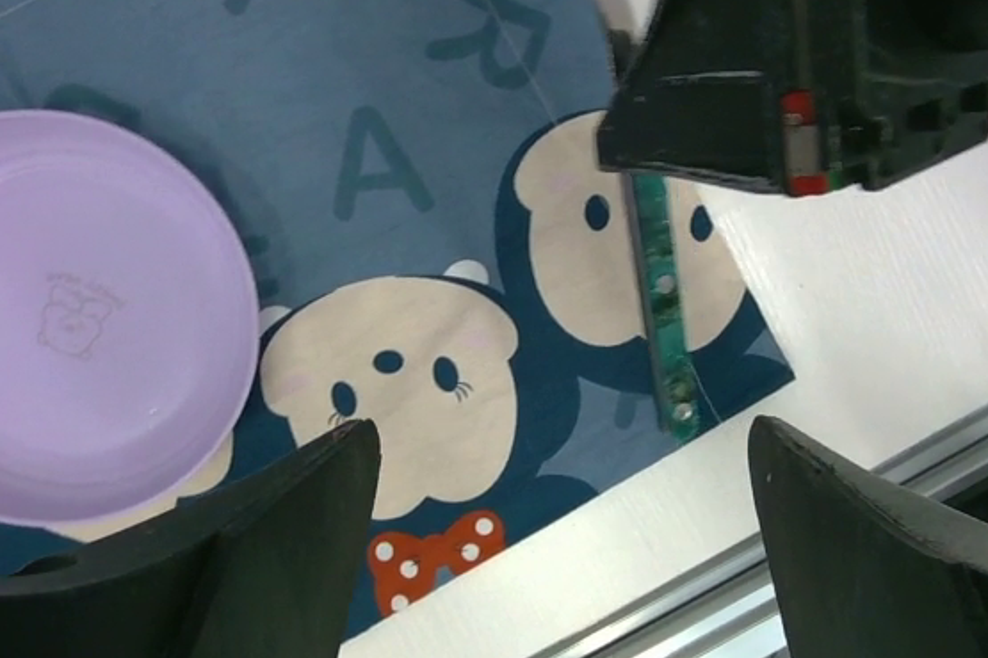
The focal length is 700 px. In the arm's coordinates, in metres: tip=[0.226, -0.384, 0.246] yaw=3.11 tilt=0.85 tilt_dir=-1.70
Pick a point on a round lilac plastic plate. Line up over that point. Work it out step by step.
Round lilac plastic plate: at (118, 310)
Going straight down, the gripper lands at: (521, 371)
Error right in the picture ≈ -0.206 m
Error up in the picture ≈ 0.035 m
Picture right, in the arm's axes = (cos(yaw), sin(yaw)) = (cos(3.11), sin(3.11)) = (-1.000, 0.032)
Picture up, in the arm's axes = (-sin(yaw), cos(yaw)) = (-0.032, -1.000)
Move = error right * picture right + error up * picture up = -0.206 * (-1.000, 0.032) + 0.035 * (-0.032, -1.000) = (0.205, -0.042) m
Target = tip + move = (0.226, -0.384) + (0.205, -0.042) = (0.431, -0.426) m
Length of the move = sqrt(0.205^2 + (-0.042)^2) = 0.209 m
Lined up before moving (within 0.02 m)? 0.209 >= 0.02, so no
